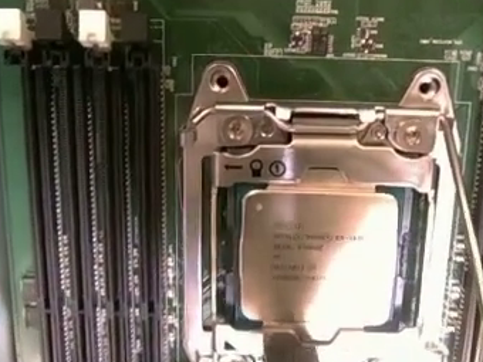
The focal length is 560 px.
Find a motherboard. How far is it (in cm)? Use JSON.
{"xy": [263, 7], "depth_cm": 14.6}
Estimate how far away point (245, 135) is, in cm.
14.8
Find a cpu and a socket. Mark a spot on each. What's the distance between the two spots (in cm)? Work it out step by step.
Cpu: at (313, 259), depth ≈ 15.4 cm
Socket: at (308, 128), depth ≈ 14.6 cm
Offset across the image ≈ 3.5 cm
Depth offset = 15.4 − 14.6 = 0.8 cm
Straight-line distance = √(offset across the image² + depth offset²) = √(3.5² + 0.8²) = 3.6 cm
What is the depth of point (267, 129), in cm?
15.0
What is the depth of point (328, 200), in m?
0.150
